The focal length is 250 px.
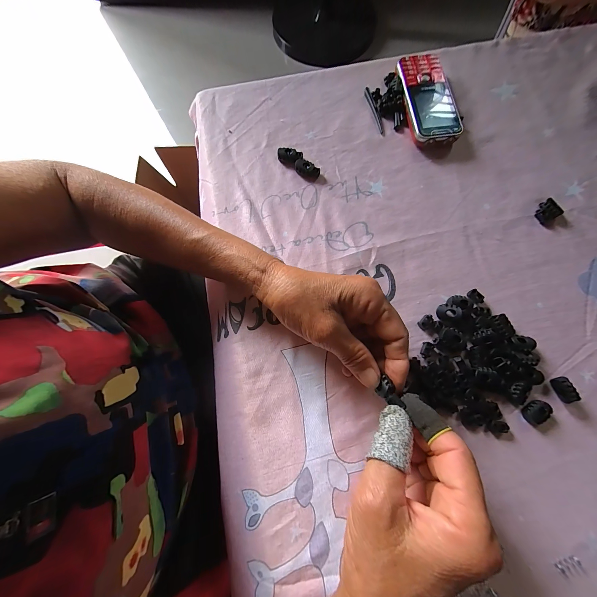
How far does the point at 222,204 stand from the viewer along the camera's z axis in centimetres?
28.4

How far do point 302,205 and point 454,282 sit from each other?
0.180 m

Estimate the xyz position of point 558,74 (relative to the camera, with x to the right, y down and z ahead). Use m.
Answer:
(0.329, -0.283, 0.321)

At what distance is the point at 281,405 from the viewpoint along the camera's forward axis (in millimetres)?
236

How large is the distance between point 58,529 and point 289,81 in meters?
0.461

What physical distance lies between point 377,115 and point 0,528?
1.508ft

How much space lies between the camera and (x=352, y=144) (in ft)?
0.987

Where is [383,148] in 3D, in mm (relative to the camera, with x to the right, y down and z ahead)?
(101, -178, 302)

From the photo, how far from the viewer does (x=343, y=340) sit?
0.188 m

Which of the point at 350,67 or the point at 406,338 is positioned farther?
the point at 350,67

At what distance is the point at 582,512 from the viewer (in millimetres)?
214

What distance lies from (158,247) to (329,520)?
0.281 meters

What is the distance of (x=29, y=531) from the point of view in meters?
0.140

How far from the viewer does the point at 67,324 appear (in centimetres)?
18.6

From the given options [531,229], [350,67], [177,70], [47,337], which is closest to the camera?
[47,337]

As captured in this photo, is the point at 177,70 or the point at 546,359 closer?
the point at 546,359

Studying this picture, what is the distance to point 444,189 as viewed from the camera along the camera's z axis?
11.36 inches

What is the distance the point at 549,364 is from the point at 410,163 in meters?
0.253

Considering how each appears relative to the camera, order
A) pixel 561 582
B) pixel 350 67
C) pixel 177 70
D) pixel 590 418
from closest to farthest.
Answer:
pixel 561 582
pixel 590 418
pixel 350 67
pixel 177 70

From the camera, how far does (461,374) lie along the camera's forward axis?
236mm

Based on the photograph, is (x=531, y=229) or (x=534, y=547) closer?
(x=534, y=547)

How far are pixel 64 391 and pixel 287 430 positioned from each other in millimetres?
166

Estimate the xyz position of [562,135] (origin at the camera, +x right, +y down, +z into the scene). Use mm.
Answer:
(313, -193, 300)
